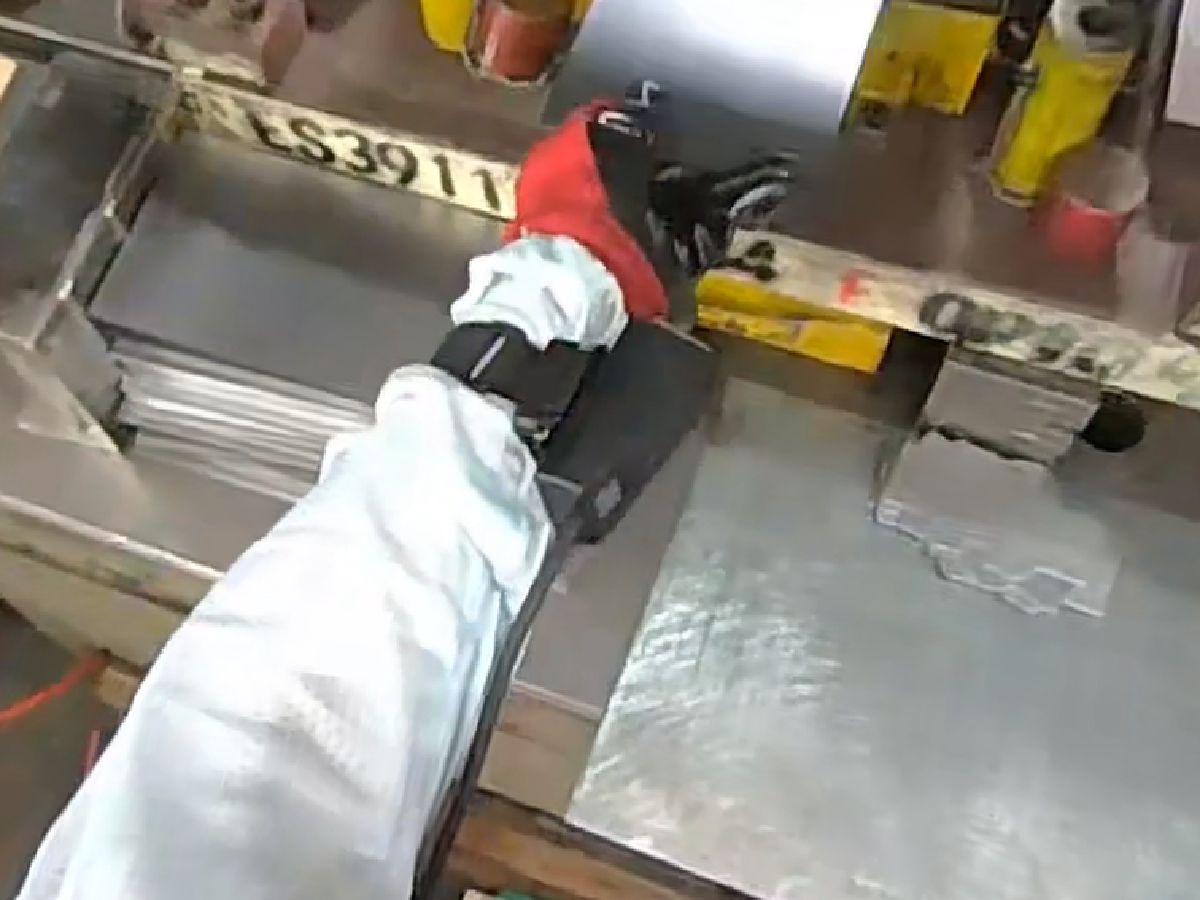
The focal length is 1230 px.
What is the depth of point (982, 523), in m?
0.631
